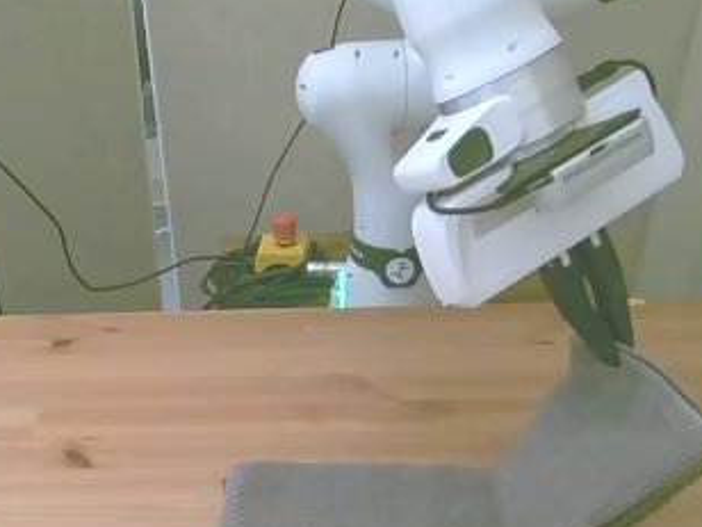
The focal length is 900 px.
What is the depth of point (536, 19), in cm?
55.5
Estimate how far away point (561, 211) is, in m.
0.600
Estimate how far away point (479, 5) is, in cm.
53.9
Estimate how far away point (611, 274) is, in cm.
62.7
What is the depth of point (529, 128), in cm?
56.0
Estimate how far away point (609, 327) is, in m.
0.633
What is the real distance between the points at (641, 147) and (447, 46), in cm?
15.9
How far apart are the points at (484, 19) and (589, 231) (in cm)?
16.1
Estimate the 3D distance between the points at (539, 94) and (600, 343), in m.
0.183
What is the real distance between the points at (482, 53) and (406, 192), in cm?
9.7
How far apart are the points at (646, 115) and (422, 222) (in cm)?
17.2
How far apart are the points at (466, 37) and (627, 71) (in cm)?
14.2
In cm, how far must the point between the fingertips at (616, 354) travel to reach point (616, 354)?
1.4
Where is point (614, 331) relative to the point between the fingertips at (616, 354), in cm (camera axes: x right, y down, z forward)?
-0.5, -1.6, -1.0
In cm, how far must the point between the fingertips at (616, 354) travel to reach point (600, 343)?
2.5
